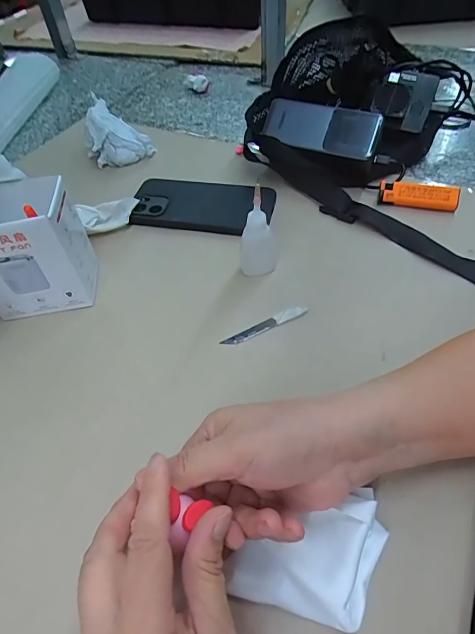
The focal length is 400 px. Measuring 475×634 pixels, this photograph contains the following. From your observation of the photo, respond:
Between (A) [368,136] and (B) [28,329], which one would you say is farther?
(A) [368,136]

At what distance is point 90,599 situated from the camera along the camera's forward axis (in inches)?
6.54

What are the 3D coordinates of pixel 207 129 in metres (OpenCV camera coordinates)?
(-0.045, -0.281, 0.591)

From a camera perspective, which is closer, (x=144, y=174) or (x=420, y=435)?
(x=420, y=435)

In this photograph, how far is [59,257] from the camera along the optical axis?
32.8cm

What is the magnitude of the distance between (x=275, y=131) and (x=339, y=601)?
44.6 centimetres

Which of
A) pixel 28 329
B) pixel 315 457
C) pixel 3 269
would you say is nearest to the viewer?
pixel 315 457

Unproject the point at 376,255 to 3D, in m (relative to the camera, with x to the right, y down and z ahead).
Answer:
(0.135, -0.060, 0.385)

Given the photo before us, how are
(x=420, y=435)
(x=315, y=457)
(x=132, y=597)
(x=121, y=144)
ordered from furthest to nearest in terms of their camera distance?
1. (x=121, y=144)
2. (x=420, y=435)
3. (x=315, y=457)
4. (x=132, y=597)

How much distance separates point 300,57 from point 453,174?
0.228m

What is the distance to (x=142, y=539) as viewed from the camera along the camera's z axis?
0.169 meters

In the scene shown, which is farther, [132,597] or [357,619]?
[357,619]

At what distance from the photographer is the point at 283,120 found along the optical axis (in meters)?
0.452

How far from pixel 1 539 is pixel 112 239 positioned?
289 millimetres

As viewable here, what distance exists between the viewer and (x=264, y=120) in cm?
47.6

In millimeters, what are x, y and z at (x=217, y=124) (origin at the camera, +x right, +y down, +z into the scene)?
(-30, -292, 599)

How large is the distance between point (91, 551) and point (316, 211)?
37.4 cm

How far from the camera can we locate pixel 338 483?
21.2cm

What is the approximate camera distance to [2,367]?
13.02 inches

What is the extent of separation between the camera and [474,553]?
0.235 m

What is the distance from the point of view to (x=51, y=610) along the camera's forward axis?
22.6 cm

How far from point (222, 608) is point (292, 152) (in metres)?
0.424

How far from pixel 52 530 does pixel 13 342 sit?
0.169 m
